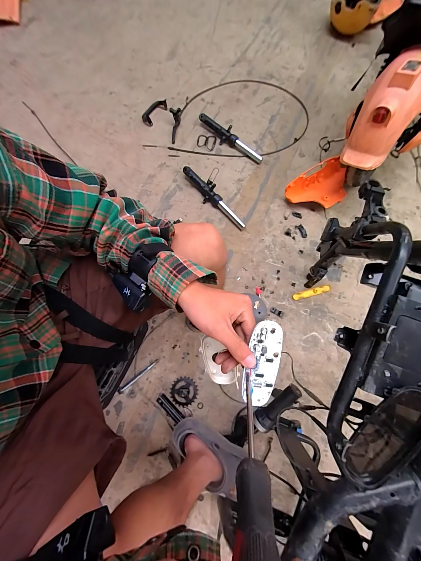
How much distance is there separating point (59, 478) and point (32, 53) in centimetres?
172.2

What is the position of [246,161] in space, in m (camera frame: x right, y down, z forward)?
(0.153, -0.506, 0.943)

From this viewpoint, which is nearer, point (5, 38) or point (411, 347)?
point (411, 347)

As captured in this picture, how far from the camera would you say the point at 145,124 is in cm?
96.1

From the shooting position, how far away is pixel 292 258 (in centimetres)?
86.5

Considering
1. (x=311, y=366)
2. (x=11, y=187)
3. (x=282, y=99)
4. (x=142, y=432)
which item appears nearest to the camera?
(x=11, y=187)

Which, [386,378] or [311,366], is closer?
[386,378]

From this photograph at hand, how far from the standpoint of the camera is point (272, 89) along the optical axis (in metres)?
1.024

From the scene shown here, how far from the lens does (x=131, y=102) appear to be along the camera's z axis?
1005 millimetres

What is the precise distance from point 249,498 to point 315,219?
95.3 cm

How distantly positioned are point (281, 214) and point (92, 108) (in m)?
0.940

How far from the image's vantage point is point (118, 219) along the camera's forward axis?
32.8cm

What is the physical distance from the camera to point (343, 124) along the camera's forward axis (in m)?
1.013

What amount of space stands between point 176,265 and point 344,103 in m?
1.296

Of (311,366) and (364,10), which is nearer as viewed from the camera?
(311,366)

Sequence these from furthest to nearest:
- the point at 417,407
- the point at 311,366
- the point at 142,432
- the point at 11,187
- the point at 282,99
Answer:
the point at 282,99 → the point at 311,366 → the point at 142,432 → the point at 417,407 → the point at 11,187

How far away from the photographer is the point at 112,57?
1074 millimetres

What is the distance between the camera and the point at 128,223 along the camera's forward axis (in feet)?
1.028

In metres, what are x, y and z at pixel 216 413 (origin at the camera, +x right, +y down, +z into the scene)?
(0.017, 0.416, 0.691)

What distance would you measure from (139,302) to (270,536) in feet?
0.847

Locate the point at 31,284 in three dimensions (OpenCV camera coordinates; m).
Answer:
(-0.291, 0.007, 0.360)

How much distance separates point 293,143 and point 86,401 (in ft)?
3.863

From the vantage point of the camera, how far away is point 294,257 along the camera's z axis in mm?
866
